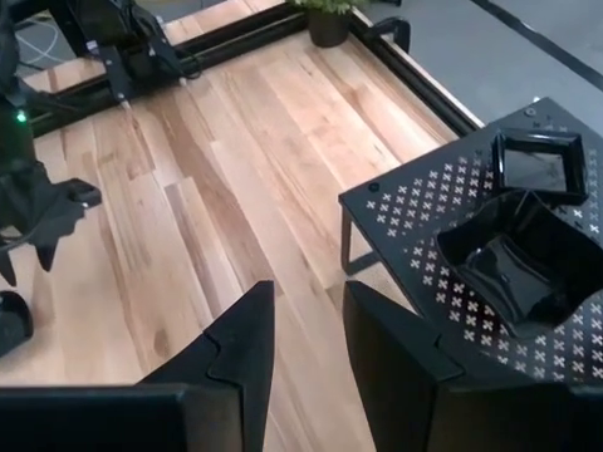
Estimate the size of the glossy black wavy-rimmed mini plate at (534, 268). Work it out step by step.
True size ~ 9.2 cm
Opposite edges: (486, 202), (569, 315)
Apparent size = sqrt((569 - 486)**2 + (315 - 202)**2) = 140 px
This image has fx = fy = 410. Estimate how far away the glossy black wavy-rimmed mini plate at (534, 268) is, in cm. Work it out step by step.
Distance from the camera = focal length * true size / apparent size = 410 * 9.2 / 140 = 26.9 cm
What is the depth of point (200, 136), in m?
0.640
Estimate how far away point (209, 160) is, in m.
0.612
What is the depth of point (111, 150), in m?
0.651
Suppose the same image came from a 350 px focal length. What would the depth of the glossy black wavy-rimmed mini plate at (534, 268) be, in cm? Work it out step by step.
Distance from the camera = focal length * true size / apparent size = 350 * 9.2 / 140 = 23.0 cm
